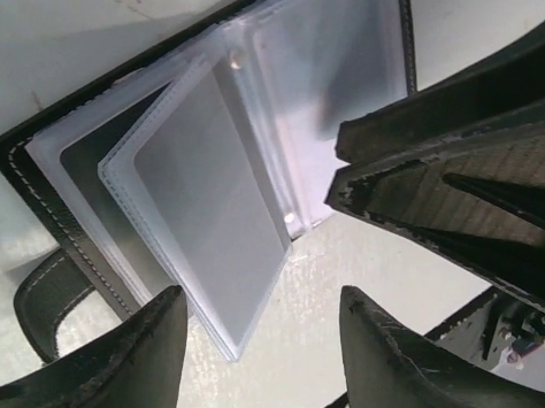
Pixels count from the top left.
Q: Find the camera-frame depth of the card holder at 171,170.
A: Maybe 5 inches.
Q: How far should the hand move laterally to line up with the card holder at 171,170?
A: Something like 1 inch to the left.
